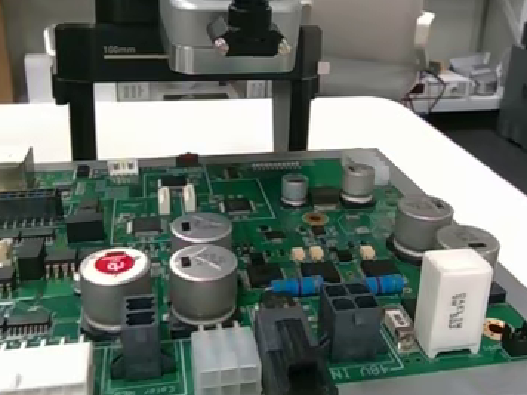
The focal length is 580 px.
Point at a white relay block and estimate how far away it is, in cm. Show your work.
Position in the image: (453, 299)
Edge pixels: (447, 352), (460, 249)
Apparent size = √((460 - 447)² + (352 - 249)²) = 104 px
True size ≈ 2.5 cm
Depth = focal length · true size / apparent size = 580 · 2.5 / 104 = 13.9 cm
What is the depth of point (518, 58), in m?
2.804
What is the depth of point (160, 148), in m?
0.692
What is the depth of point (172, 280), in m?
0.148
